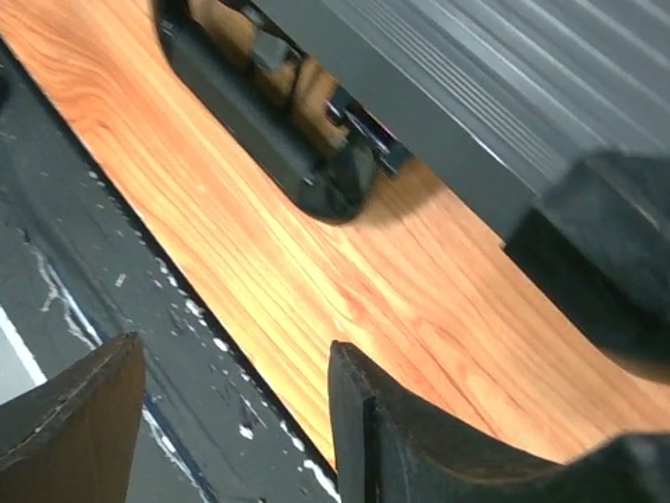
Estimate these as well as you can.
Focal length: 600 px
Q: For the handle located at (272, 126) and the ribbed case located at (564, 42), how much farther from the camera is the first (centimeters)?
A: 12.1 cm.
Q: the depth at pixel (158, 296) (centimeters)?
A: 29.6 cm.
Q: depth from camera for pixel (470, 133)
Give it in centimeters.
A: 12.1 cm.
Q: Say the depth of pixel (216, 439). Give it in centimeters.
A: 28.5 cm.
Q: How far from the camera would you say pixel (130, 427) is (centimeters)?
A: 12.3 cm.
